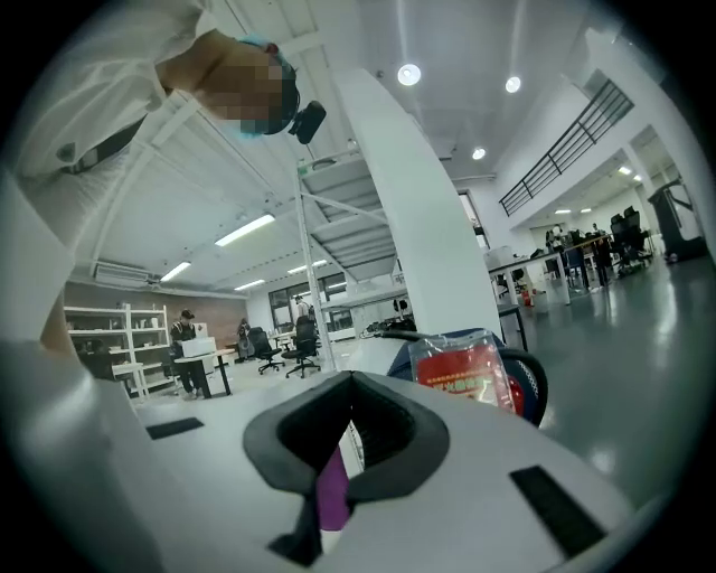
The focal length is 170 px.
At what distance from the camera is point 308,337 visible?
3.096 metres

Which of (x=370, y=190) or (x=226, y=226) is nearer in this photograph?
(x=370, y=190)

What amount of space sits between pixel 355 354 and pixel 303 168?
53.43 inches

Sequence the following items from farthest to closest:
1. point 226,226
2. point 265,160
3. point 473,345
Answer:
point 226,226
point 265,160
point 473,345

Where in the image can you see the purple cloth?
(331, 488)

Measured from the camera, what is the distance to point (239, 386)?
8.330ft

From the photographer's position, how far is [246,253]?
3624 mm

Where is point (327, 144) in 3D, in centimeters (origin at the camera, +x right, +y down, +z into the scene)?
(-32.7, -172.3, 162.8)

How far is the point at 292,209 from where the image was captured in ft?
8.080

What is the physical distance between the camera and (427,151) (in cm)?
53.3

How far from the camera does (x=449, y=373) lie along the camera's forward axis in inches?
5.50

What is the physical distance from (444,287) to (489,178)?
312.41 inches

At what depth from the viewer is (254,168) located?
1.643 m

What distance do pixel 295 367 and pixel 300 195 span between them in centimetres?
306.7

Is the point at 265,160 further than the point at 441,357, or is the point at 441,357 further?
the point at 265,160

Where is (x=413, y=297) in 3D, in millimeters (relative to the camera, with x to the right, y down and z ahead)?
(218, 27, 609)

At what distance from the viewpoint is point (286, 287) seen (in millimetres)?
4843

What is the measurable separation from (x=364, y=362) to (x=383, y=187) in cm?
95.9
